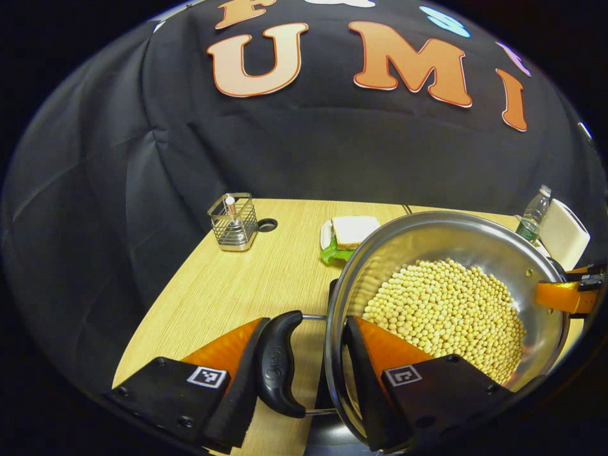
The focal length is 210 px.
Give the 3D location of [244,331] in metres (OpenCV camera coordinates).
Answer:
(-0.039, 0.077, 0.114)

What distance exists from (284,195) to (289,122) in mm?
261

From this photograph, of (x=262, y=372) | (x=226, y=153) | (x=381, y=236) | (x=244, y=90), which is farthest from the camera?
(x=226, y=153)

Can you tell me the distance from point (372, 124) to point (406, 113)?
102 millimetres

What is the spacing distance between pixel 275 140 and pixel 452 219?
489 mm

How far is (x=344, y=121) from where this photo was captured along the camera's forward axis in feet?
1.448

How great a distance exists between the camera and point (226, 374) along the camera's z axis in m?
0.060

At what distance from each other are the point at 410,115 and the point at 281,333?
22.12 inches

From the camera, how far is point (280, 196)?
2.110 feet

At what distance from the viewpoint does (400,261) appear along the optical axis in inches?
7.77

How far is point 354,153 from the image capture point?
1.647 feet

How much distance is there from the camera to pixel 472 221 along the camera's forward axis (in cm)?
17.1

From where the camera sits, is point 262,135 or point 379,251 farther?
point 262,135

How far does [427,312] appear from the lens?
0.521ft

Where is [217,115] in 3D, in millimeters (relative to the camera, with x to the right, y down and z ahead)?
(-254, -375, 472)

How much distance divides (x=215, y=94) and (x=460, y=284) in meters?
0.717

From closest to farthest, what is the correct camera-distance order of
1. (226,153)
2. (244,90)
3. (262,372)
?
(262,372) → (244,90) → (226,153)

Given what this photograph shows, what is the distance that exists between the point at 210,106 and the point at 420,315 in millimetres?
705

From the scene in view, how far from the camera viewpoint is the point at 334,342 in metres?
0.099

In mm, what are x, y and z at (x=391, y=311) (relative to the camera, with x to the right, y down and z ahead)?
(83, 90, 165)

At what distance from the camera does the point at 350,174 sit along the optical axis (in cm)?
55.1

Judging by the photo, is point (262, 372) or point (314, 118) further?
point (314, 118)
